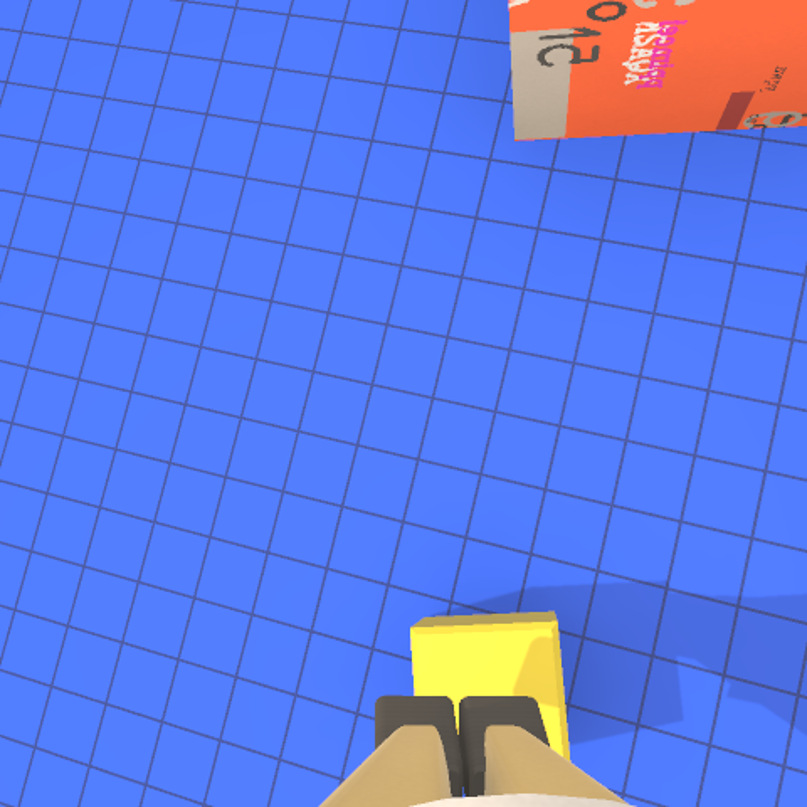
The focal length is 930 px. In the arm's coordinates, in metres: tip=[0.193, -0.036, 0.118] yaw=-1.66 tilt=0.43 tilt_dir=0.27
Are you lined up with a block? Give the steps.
Block: pixel (493, 663)
Spot straight below the gripper: (465, 699)
Gap right in the image ≈ 0.003 m
Gap up in the image ≈ 0.006 m
Image right, in the arm's axes = (cos(yaw), sin(yaw)) = (cos(-1.66), sin(-1.66)) = (-0.089, -0.996)
Image up, in the arm's axes = (-sin(yaw), cos(yaw)) = (0.996, -0.089)
Move = gap right · image right + gap up · image up = 0.003 · (-0.089, -0.996) + 0.006 · (0.996, -0.089) = (0.006, -0.004) m
New position = tip + move = (0.193, -0.036) + (0.006, -0.004) = (0.199, -0.040) m
Length of the move = √(0.006² + (-0.004)²) = 0.007 m
Lined up (within 0.02 m)? 0.007 < 0.02, so yes
